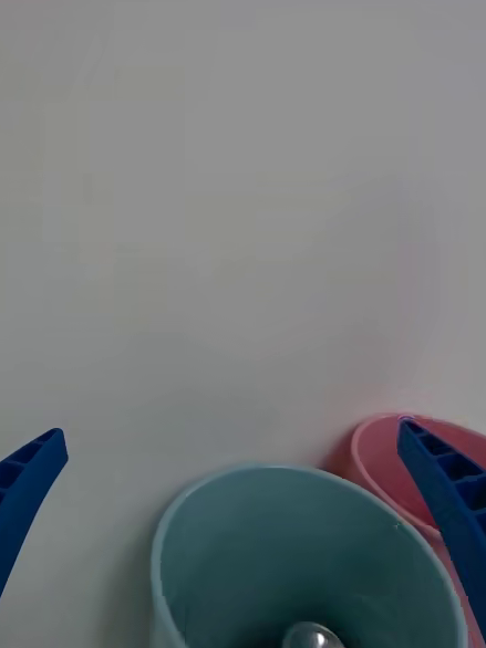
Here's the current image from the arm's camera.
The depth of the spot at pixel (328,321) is 31cm.
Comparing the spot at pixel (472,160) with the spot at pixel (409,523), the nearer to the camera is the spot at pixel (409,523).
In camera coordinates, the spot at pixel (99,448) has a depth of 24cm.
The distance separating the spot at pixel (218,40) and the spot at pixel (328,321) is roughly 19cm.
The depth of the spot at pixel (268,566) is 31cm.
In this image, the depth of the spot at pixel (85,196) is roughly 19cm.
